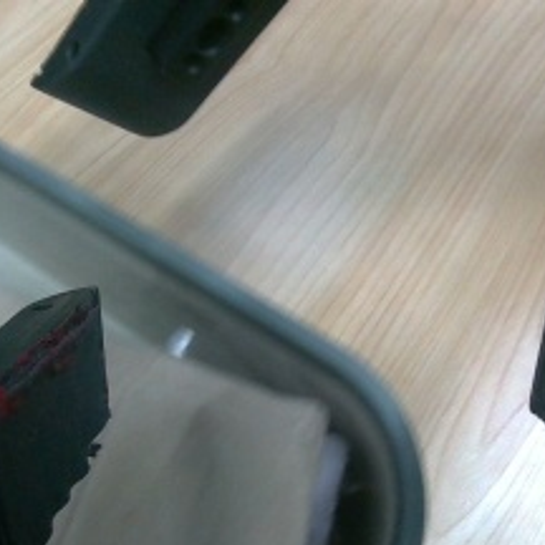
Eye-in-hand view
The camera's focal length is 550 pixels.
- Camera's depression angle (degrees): 62
